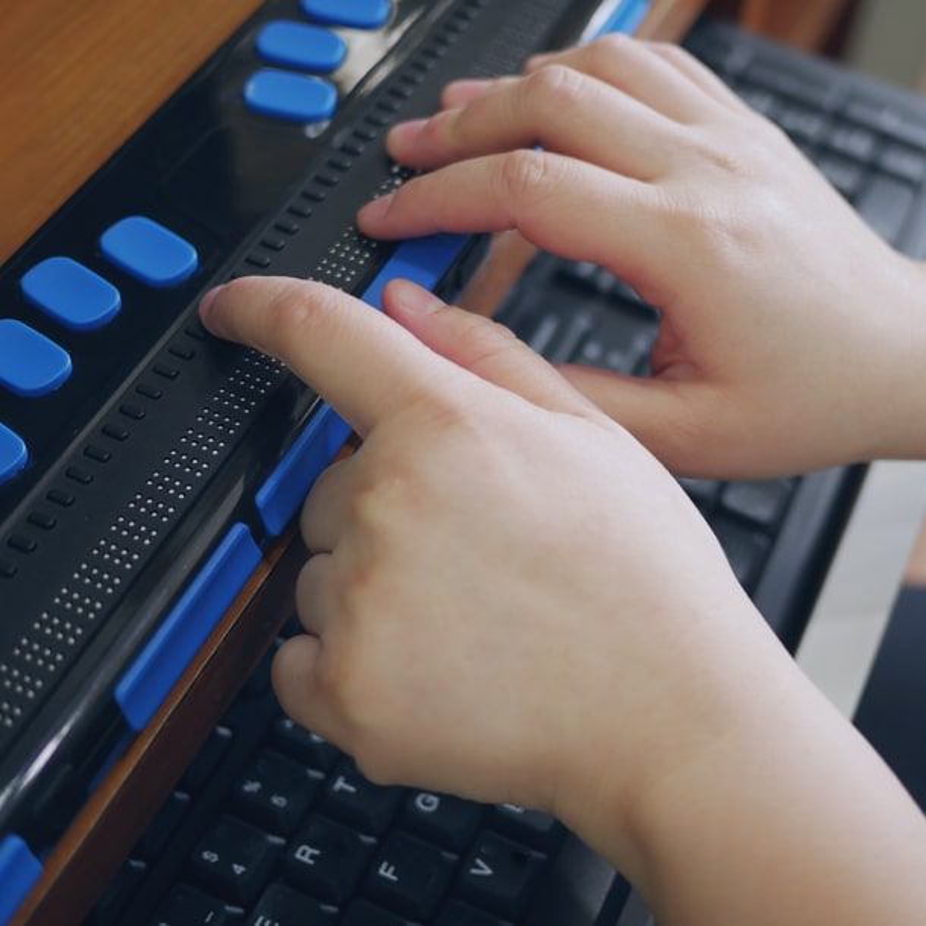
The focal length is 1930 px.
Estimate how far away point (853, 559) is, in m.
0.53
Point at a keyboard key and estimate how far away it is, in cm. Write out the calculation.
Location: (72, 293)
Opposite edges: (25, 275), (117, 311)
Size in pixels = sqrt((117 - 25)**2 + (311 - 275)**2) = 99 px
Real size ~ 2.3 cm
Depth = focal length * real size / size in pixels = 1930 * 2.3 / 99 = 44.8 cm
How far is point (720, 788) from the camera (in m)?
0.40
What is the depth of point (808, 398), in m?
0.47
